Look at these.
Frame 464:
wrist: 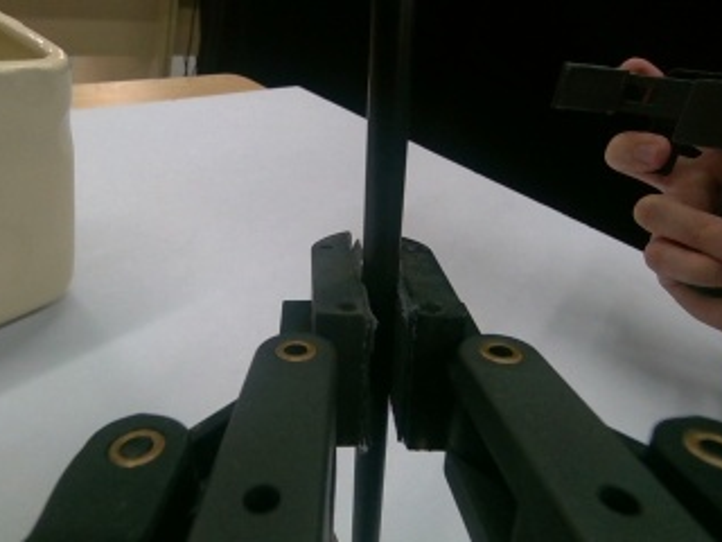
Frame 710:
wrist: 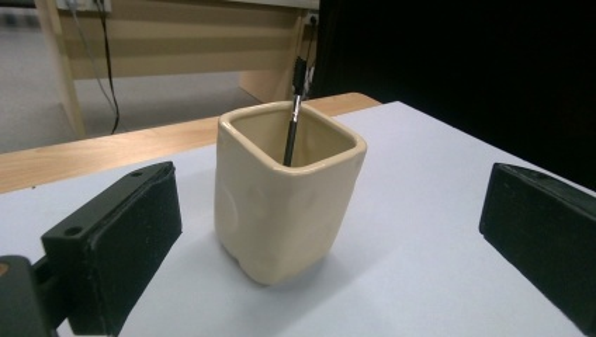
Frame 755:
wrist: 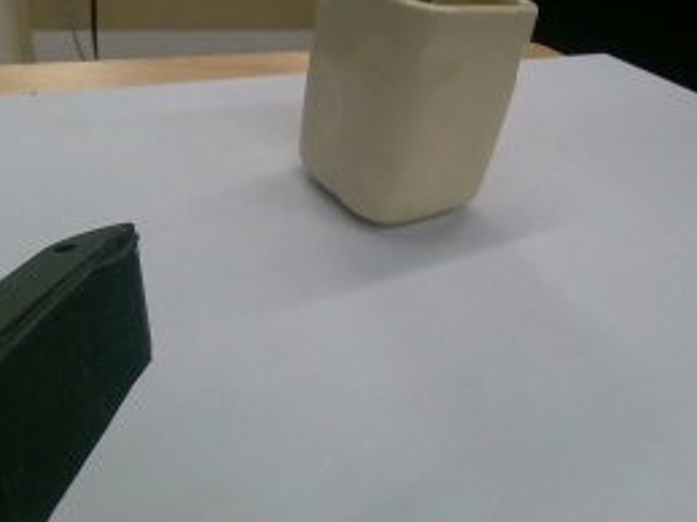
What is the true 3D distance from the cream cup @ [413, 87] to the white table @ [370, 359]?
4.4 inches
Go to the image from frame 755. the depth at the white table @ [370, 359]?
8.7 inches
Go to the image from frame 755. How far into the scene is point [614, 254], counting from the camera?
12.1 inches
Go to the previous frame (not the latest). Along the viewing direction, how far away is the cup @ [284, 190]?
6.7 inches
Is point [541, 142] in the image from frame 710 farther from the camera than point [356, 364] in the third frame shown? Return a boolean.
True
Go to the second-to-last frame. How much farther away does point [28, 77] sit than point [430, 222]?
66.4 inches
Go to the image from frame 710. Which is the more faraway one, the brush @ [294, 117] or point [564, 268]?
The brush @ [294, 117]
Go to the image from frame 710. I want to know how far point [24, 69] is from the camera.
82.9 inches
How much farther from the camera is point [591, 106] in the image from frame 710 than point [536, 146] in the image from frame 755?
18.9 inches
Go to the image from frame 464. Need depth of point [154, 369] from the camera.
8.0 inches
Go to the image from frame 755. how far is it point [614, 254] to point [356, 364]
6.8 inches
